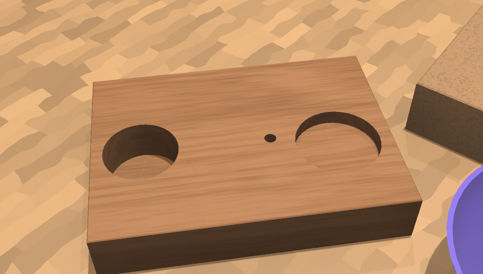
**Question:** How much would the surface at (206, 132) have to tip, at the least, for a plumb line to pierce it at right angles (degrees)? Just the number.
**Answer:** 0

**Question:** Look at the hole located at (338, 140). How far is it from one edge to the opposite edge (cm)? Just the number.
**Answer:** 4.5

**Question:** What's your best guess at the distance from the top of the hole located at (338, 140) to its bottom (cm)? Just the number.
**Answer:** 0.9

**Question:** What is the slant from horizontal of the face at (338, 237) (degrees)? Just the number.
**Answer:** 90

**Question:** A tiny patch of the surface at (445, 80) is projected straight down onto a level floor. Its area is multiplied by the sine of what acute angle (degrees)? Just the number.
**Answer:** 90

